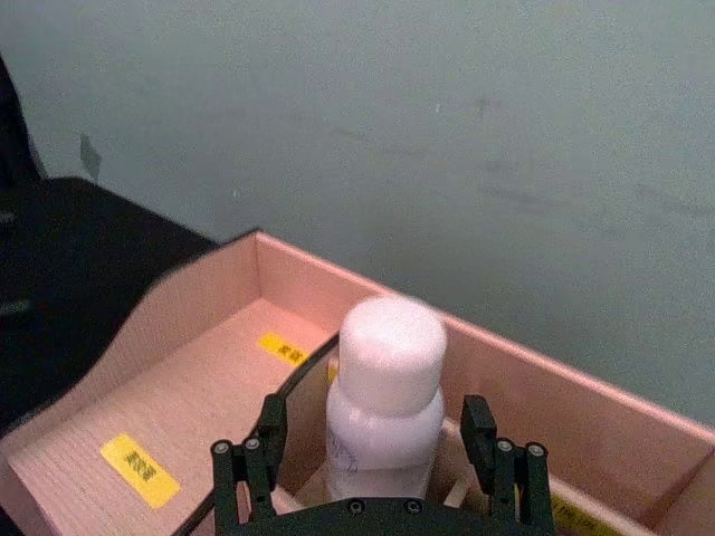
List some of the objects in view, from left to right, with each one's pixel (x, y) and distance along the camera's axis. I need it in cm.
light wooden compartment box: [188, 370]; 26.8 cm
white plastic bottle: [384, 409]; 14.3 cm

